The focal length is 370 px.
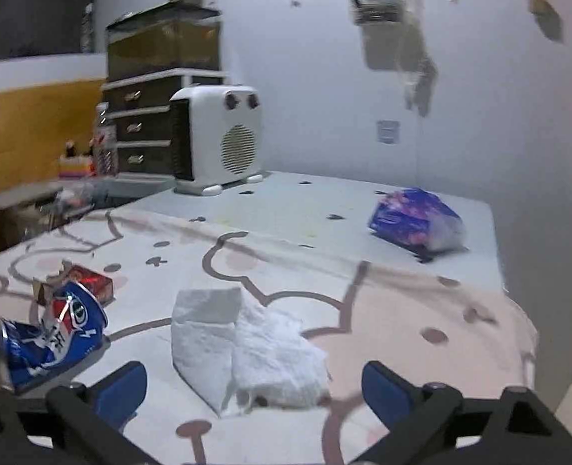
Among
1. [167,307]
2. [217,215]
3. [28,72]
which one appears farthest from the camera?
[28,72]

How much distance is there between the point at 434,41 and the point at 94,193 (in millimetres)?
950

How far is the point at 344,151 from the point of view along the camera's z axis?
3.126 feet

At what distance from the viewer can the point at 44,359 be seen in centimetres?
21.5

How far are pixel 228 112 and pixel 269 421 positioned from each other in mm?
682

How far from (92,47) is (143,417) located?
4.877ft

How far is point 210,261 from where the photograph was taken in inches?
17.54

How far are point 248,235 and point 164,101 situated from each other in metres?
0.594

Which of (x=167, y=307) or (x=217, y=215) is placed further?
(x=217, y=215)

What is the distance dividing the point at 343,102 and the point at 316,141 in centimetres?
13.0

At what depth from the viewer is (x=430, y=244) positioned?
467 millimetres

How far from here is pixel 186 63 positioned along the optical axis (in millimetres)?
889

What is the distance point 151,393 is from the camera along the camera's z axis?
9.29 inches

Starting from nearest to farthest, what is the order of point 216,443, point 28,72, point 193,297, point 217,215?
1. point 216,443
2. point 193,297
3. point 217,215
4. point 28,72

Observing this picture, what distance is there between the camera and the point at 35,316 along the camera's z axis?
31.7cm

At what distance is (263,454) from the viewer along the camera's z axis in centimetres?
19.1

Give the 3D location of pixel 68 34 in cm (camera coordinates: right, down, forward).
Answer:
(-79.8, -78.4, 109.4)

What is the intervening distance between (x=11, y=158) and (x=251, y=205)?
86.5 centimetres

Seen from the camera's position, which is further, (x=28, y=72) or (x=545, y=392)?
(x=28, y=72)

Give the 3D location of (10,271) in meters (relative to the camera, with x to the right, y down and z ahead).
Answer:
(-0.386, 0.044, 0.418)

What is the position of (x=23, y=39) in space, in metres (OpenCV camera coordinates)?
(-0.884, -0.710, 0.928)

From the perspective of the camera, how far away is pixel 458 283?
0.361m

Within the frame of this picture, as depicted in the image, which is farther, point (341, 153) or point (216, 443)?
point (341, 153)
